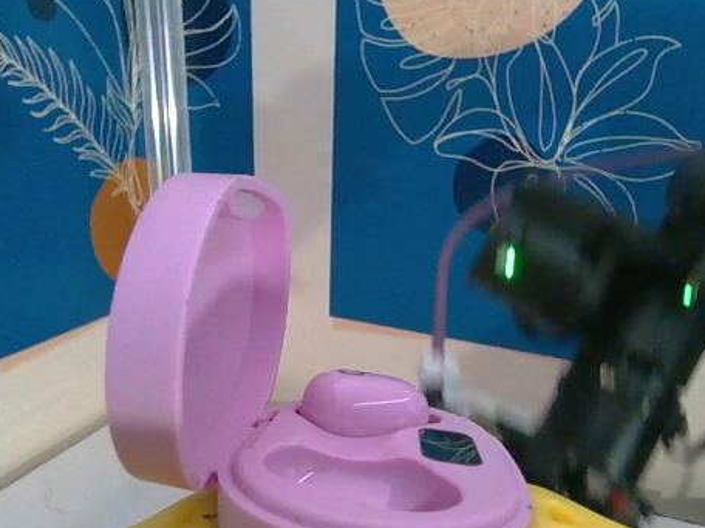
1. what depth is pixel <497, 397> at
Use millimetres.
722 millimetres
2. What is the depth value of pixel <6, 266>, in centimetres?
63.8 centimetres
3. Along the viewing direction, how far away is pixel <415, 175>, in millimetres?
706 millimetres
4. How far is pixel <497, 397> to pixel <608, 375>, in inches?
17.6 inches
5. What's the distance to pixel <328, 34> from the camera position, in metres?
0.712 metres
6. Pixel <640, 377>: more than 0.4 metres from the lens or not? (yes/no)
no
